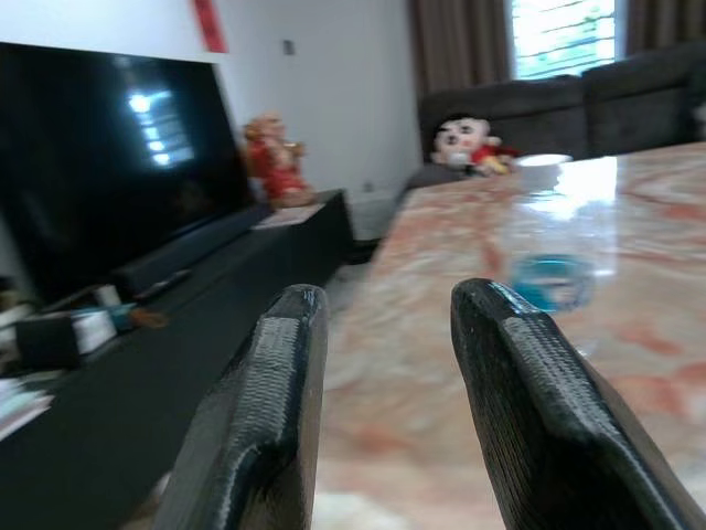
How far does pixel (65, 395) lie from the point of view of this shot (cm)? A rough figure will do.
77

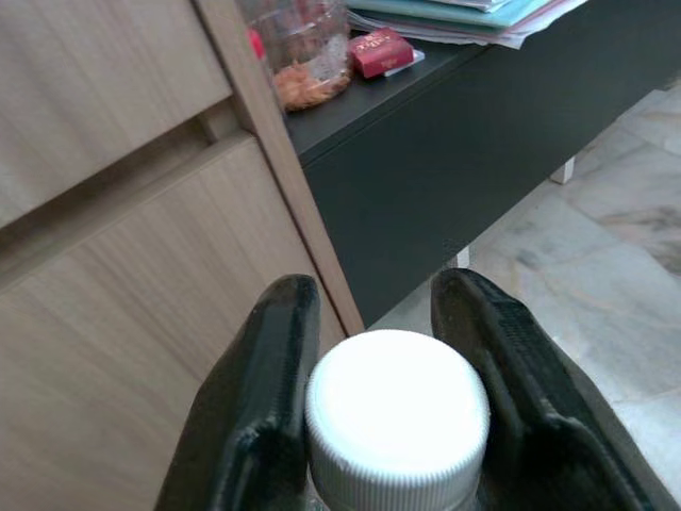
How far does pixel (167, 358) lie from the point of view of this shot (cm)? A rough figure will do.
26

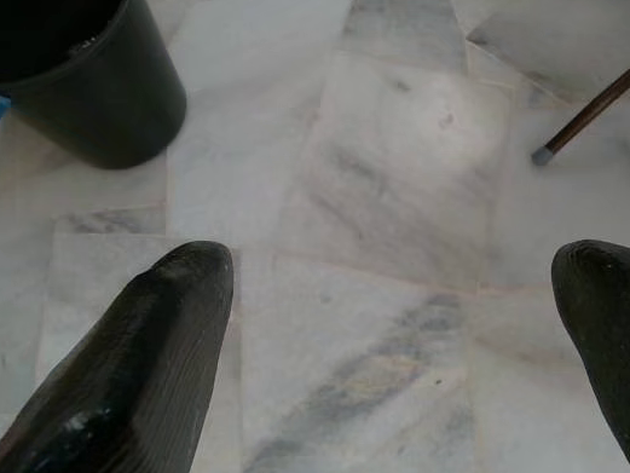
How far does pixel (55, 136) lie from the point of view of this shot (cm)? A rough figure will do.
76

